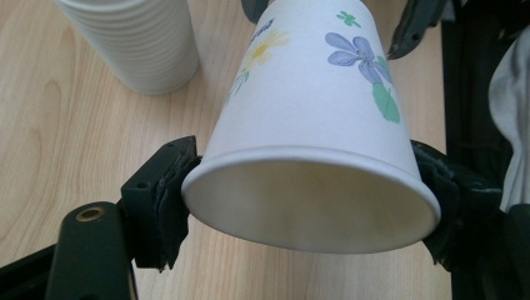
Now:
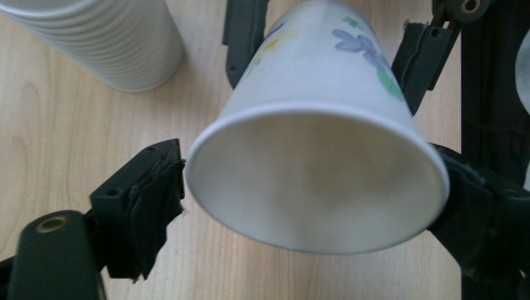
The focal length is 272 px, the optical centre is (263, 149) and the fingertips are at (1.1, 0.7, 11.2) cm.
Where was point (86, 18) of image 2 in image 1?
[130, 15]
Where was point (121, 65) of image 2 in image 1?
[146, 65]
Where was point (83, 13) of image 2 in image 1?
[129, 11]
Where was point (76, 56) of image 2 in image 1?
[108, 52]
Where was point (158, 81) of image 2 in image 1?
[174, 86]
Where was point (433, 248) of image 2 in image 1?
[424, 254]
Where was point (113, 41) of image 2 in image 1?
[145, 41]
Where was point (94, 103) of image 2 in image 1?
[112, 102]
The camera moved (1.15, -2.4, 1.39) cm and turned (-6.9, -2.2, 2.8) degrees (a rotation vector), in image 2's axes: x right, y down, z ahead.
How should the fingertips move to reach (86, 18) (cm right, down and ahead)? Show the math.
In image 1: (130, 15)
Lens distortion: small
Without the rotation = (130, 15) rotated by (6.9, 2.2, -2.8) degrees = (127, -18)
Shift in x = 127 − 86 = 41 px
Pixels from centre = 127 − 263 = -136 px
Depth = (focal length × move right − pixels from centre × move ahead) / shift = (272 × 1.15 − (-136) × 1.39) / 41 = (312.8 − (-189.04)) / 41 = 501.84 / 41 = 12.2 cm
Right of the camera = (x − centre x) × depth / focal length = (86 − 263) × 12.2 / 272 = -7.9 cm
Down from the camera = (y − centre y) × depth / focal length = (18 − 149) × 12.2 / 272 = -5.9 cm
From the fingertips = (right, down, depth) − fingertips = (-7.9, -5.9, 12.2) − (1.1, 0.7, 11.2) = (-9.0, -6.6, 1.0) cm
If I closed now, would that point be between the fingertips? no
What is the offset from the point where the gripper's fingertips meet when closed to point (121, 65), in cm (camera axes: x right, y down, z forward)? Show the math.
In image 1: (146, 65)
Lens distortion: small
Without the rotation = (146, 65) rotated by (6.9, 2.2, -2.8) degrees = (148, 35)
Shift in y = 35 − 65 = -30 px
Pixels from centre = 35 − 149 = -114 px
Depth = (focal length × move down − pixels from centre × move ahead) / shift = (272 × (-2.4) − (-114) × 1.39) / (-30) = (-652.8 − (-158.46)) / (-30) = -494.34 / (-30) = 16.5 cm
Right of the camera = (x − centre x) × depth / focal length = (121 − 263) × 16.5 / 272 = -8.6 cm
Down from the camera = (y − centre y) × depth / focal length = (65 − 149) × 16.5 / 272 = -5.1 cm
From the fingertips = (right, down, depth) − fingertips = (-8.6, -5.1, 16.5) − (1.1, 0.7, 11.2) = (-9.7, -5.8, 5.3) cm
If I closed now, would that point be between the fingertips? no
